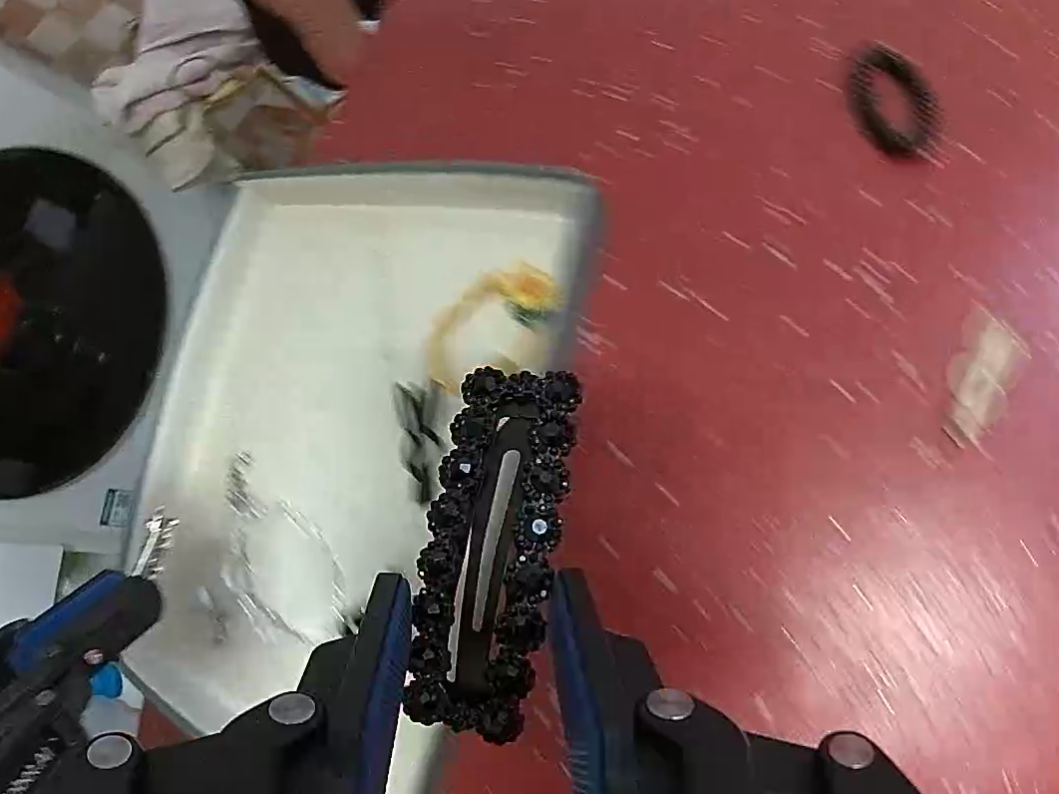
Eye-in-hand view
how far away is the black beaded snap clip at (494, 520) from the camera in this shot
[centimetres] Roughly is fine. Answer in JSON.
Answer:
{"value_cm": 12}
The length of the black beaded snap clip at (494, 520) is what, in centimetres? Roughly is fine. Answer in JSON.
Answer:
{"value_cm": 8}
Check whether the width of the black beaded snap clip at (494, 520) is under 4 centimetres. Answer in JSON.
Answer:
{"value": true}
